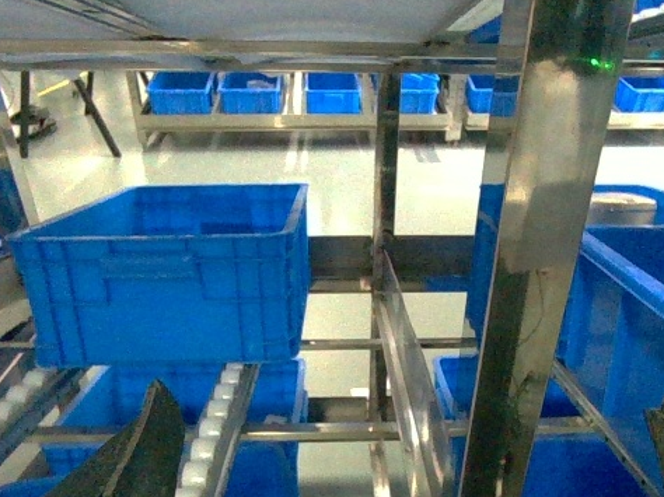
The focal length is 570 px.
[request] Depth ordering question: point (272, 216) in front of point (513, 72) relative to the camera?
A: No
B: Yes
[reply] A: No
[request] Give the depth of point (420, 277) relative to the camera.
A: 255 centimetres
B: 71 centimetres
C: 166 centimetres
D: 109 centimetres
[reply] D: 109 centimetres
[request] Which object lies further away from the lens, point (300, 304) or point (376, 203)?
A: point (376, 203)
B: point (300, 304)
[reply] A: point (376, 203)
[request] Depth estimate for point (506, 191), please.
A: 23 centimetres
B: 40 centimetres
C: 13 centimetres
D: 68 centimetres
[reply] A: 23 centimetres
[request] Please determine how far apart point (513, 72) and point (530, 447) are.
A: 4 centimetres
B: 12 centimetres
C: 20 centimetres
D: 7 centimetres
[reply] C: 20 centimetres
[request] How far back from the lens is point (530, 447)?
A: 15 centimetres
B: 30 centimetres
C: 8 centimetres
[reply] B: 30 centimetres
